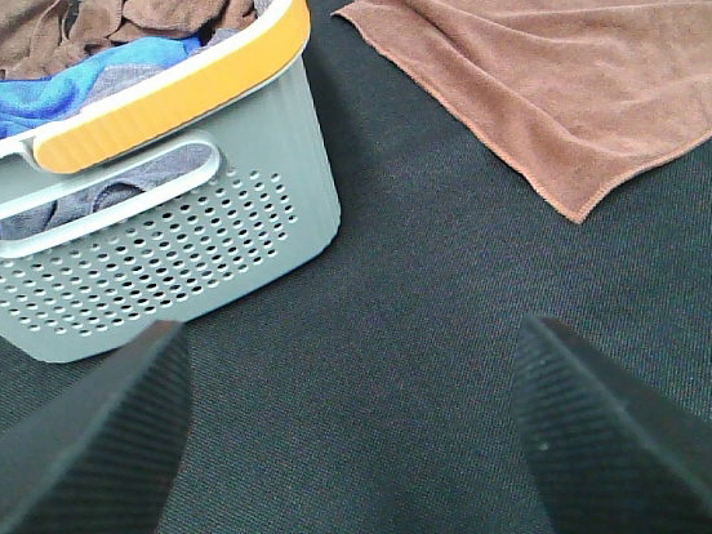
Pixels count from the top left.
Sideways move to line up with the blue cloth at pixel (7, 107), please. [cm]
It comes to 24.6 centimeters to the left.
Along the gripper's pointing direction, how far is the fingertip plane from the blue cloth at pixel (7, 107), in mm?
That'd be 364 millimeters.
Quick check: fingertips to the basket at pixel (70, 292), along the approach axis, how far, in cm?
Around 22.6 centimeters to go.
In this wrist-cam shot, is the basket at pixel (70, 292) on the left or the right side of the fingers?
Looks like left.
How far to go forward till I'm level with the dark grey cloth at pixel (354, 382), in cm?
21.6 centimeters forward.
